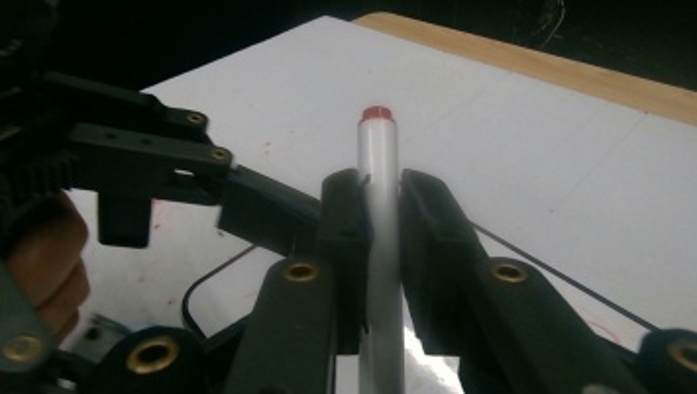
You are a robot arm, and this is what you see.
Straight-line distance, the marker at x=377, y=202 to pixel x=629, y=300: 7.4 inches.
The vector from pixel x=493, y=59 to pixel x=560, y=287 has a length of 12.5 inches.
The marker at x=377, y=202 is at a depth of 3.8 inches.
The depth of pixel x=362, y=73 exceeds that of pixel x=629, y=300 by 8.5 inches.
In the comparison between pixel x=222, y=128 and pixel x=385, y=140, the closer to the camera is pixel x=385, y=140.
